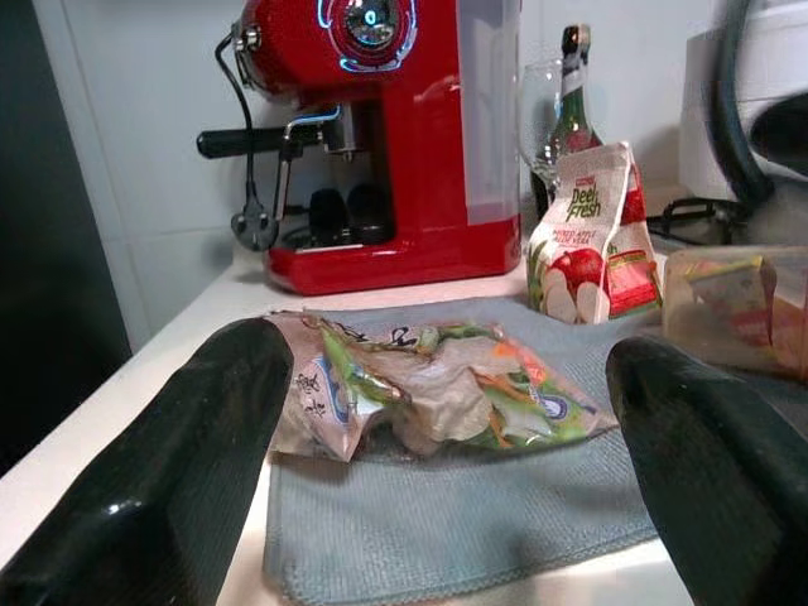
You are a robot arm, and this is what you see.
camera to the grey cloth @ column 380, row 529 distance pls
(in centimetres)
17.1 centimetres

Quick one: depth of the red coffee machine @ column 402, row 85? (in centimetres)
44.5 centimetres

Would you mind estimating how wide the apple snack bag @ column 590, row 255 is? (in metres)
0.079 metres

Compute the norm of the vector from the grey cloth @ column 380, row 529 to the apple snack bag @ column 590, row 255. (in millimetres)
232 millimetres

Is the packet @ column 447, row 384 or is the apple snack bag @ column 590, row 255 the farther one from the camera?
the apple snack bag

